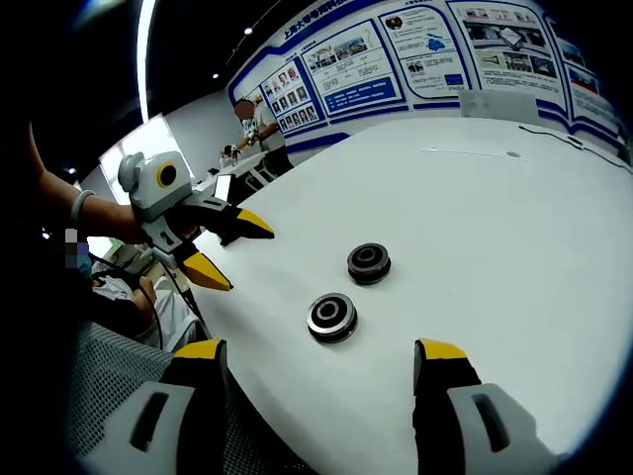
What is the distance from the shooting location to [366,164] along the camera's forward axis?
48.8 centimetres

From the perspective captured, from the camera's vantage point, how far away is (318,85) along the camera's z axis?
2179 mm

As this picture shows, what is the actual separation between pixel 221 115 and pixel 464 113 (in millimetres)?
4369

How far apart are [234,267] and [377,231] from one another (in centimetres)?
23.0

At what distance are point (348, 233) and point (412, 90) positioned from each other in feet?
7.296

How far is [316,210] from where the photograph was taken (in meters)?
0.376

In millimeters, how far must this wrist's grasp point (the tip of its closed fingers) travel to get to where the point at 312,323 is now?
42

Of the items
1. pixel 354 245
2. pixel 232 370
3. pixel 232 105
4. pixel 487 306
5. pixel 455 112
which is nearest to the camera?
pixel 487 306

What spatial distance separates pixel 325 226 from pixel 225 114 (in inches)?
182.45

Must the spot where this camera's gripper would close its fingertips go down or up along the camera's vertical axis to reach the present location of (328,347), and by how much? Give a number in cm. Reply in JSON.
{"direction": "down", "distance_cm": 2.5}

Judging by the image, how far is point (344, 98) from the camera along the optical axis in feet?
6.993

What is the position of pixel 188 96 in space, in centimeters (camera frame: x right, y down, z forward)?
(-269.4, -302.0, 282.7)

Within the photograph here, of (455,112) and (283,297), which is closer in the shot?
(283,297)

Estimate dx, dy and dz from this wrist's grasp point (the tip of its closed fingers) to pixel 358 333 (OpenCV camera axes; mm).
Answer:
(28, 13, 37)

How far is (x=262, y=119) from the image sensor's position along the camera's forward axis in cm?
194.5

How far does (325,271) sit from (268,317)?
0.272ft

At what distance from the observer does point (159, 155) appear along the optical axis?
0.529ft

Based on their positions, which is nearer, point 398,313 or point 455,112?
point 398,313

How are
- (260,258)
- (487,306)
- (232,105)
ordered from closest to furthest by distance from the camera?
(487,306) < (260,258) < (232,105)

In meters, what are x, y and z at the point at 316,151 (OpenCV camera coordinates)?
(-0.069, -1.463, 3.093)

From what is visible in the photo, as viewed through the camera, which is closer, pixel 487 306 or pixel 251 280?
pixel 487 306

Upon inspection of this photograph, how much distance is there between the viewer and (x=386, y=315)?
167 millimetres

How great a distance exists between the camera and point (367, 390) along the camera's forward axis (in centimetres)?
12.0

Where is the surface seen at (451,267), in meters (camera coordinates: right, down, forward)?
(0.127, 0.023, 0.174)

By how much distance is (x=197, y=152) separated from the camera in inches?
132.15

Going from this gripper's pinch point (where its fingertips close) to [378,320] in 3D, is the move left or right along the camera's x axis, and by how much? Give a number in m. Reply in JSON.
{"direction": "right", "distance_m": 0.045}

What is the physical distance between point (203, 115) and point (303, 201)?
441.0 centimetres
